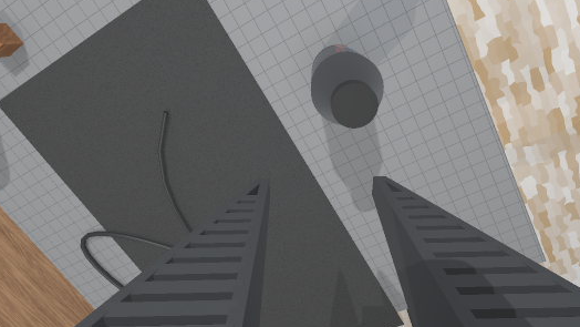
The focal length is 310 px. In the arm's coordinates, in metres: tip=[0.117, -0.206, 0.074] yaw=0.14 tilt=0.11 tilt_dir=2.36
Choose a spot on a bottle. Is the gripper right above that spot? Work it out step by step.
Bottle: pixel (349, 94)
Where the gripper would land: (317, 106)
Offset right in the image: about 0.020 m
Offset up in the image: about 0.018 m
Image right, in the arm's axes = (cos(yaw), sin(yaw)) = (cos(0.14), sin(0.14)) = (0.990, 0.140)
Image up, in the arm's axes = (-sin(yaw), cos(yaw)) = (-0.140, 0.990)
Move = offset right * image right + offset up * image up = 0.020 * (0.990, 0.140) + 0.018 * (-0.140, 0.990) = (0.017, 0.021) m
New position = tip + move = (0.117, -0.206) + (0.017, 0.021) = (0.134, -0.185) m
Length of the move = sqrt(0.017^2 + 0.021^2) = 0.027 m
Lined up (within 0.02 m)? 0.027 >= 0.02, so no
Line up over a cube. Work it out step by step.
Cube: pixel (0, 40)
Where the gripper would land: (317, 106)
Offset right in the image: about -0.345 m
Offset up in the image: about 0.052 m
Image right, in the arm's axes = (cos(yaw), sin(yaw)) = (cos(0.14), sin(0.14)) = (0.990, 0.140)
Image up, in the arm's axes = (-sin(yaw), cos(yaw)) = (-0.140, 0.990)
Move = offset right * image right + offset up * image up = -0.345 * (0.990, 0.140) + 0.052 * (-0.140, 0.990) = (-0.349, 0.003) m
New position = tip + move = (0.117, -0.206) + (-0.349, 0.003) = (-0.232, -0.203) m
Length of the move = sqrt((-0.349)^2 + 0.003^2) = 0.349 m
Already lined up (within 0.02 m)? 0.349 >= 0.02, so no
